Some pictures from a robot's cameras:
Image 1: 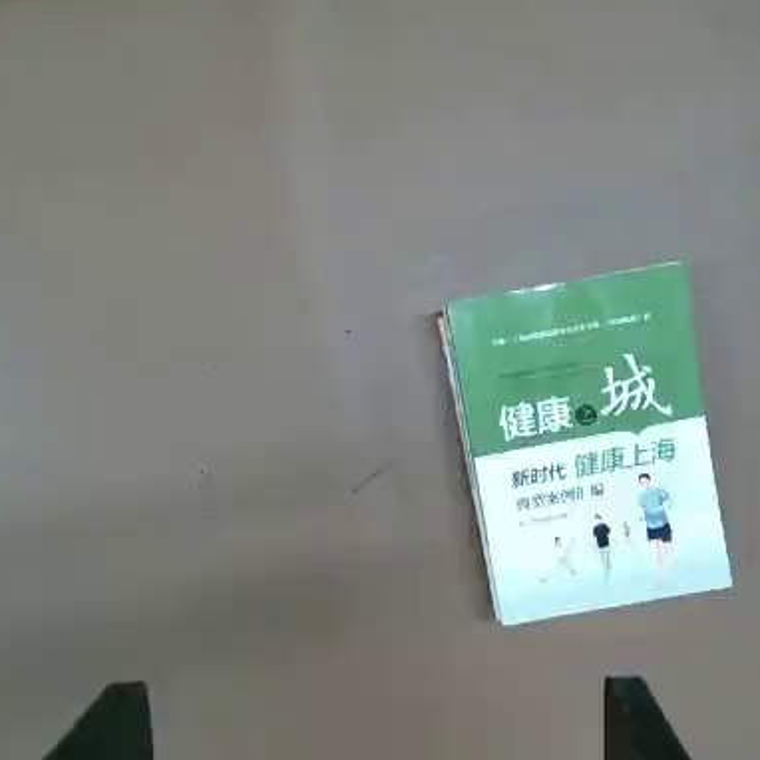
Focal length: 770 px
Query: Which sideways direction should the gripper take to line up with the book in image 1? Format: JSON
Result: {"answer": "right"}
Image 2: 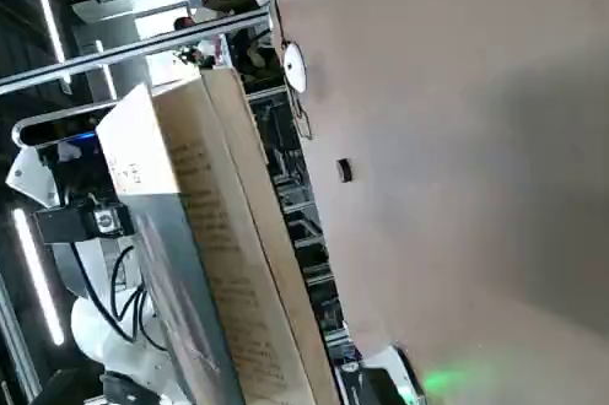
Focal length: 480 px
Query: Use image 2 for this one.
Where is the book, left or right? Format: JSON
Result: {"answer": "left"}
